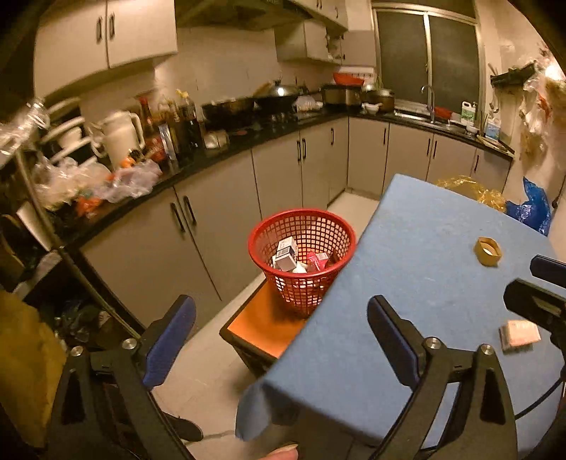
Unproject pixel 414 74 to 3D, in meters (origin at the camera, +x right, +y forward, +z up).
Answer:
(1.292, 1.376, 1.561)

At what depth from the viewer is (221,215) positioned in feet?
2.95

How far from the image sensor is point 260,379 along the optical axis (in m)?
0.23

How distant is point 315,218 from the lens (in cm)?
49.5

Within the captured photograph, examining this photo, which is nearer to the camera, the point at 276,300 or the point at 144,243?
the point at 276,300

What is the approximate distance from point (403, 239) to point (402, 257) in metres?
0.06

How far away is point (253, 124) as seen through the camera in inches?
44.60

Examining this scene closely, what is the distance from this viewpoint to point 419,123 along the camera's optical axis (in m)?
1.25

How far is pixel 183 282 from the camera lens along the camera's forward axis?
0.84 m

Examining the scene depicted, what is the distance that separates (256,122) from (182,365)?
141.2cm

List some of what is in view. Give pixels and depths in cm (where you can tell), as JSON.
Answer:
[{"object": "small pink packet", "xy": [521, 336]}, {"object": "gold cap", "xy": [488, 250]}, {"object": "red basket", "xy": [302, 262]}, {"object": "orange stool", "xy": [264, 324], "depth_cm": 46.6}, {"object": "table", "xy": [407, 248], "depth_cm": 37.6}]

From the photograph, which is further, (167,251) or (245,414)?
(167,251)

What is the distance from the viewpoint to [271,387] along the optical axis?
0.710ft

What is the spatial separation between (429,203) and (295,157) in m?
0.84

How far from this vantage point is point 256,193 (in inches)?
40.64

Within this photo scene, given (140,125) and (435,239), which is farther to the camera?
(140,125)

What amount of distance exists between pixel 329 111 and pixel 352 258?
1542 millimetres

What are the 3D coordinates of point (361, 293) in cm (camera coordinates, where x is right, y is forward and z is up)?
(12.2, 30.8, -8.9)
